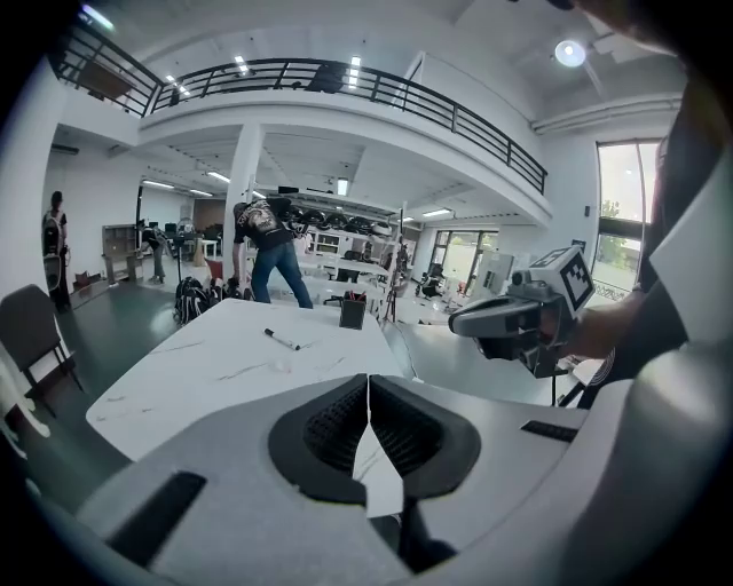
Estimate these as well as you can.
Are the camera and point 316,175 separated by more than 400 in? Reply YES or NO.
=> NO.
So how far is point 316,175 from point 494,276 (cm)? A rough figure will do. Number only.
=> 497
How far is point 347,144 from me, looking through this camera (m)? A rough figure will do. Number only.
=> 2.35
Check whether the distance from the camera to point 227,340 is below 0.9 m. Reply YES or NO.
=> YES.
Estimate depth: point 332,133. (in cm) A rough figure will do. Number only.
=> 165
